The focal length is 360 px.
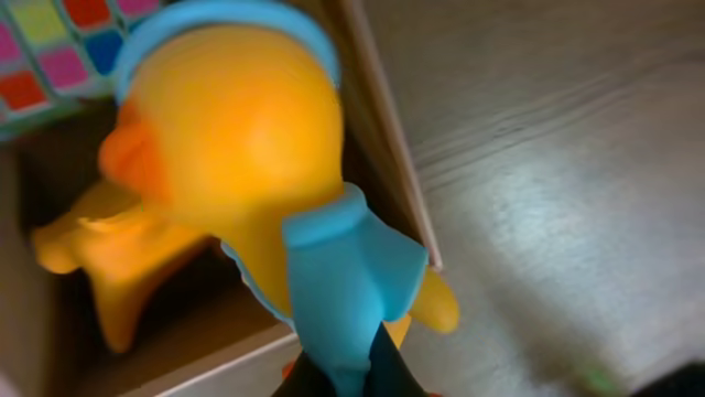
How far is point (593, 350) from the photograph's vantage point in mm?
338

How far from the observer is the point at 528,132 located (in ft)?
0.88

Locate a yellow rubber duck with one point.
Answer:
(230, 121)

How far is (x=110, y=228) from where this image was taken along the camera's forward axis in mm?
159

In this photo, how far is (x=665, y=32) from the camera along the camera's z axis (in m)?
0.27

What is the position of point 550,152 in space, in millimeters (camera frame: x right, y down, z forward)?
(153, -36, 277)

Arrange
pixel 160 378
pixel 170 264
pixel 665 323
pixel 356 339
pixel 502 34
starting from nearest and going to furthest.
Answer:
pixel 356 339 → pixel 160 378 → pixel 170 264 → pixel 502 34 → pixel 665 323

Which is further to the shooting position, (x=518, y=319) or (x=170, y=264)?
(x=518, y=319)

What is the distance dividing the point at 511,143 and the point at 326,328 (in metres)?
0.24

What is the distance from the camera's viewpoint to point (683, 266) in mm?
337

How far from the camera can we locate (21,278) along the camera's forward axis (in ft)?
0.56

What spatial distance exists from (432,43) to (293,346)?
0.782 ft

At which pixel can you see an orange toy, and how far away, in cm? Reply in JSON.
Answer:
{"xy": [110, 265], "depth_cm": 17.0}

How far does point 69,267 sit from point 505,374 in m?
0.34

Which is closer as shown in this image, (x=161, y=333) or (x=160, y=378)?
(x=160, y=378)

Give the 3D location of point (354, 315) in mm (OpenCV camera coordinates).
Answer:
(0, 24, 75)

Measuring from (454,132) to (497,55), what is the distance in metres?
0.06

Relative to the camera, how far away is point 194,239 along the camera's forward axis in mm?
188

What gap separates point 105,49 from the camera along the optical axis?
0.15 meters
